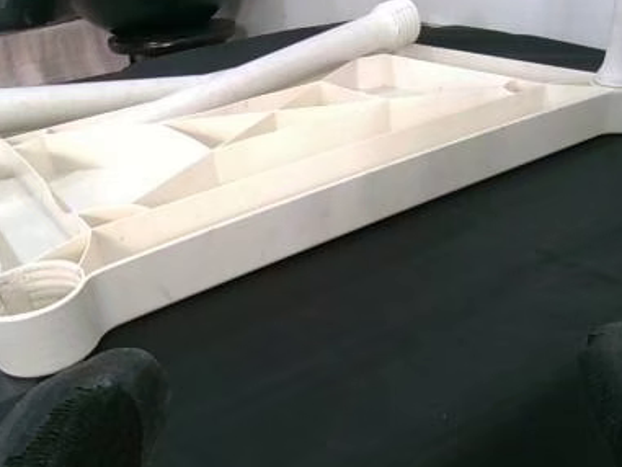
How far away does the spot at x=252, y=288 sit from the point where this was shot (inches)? 13.6 in.
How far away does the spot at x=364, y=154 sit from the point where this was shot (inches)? 17.2 in.
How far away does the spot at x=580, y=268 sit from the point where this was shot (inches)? 13.2 in.
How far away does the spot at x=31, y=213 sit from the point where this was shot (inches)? 18.2 in.
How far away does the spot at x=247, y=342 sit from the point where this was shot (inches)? 11.9 in.
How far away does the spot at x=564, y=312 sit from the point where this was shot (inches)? 11.9 in.
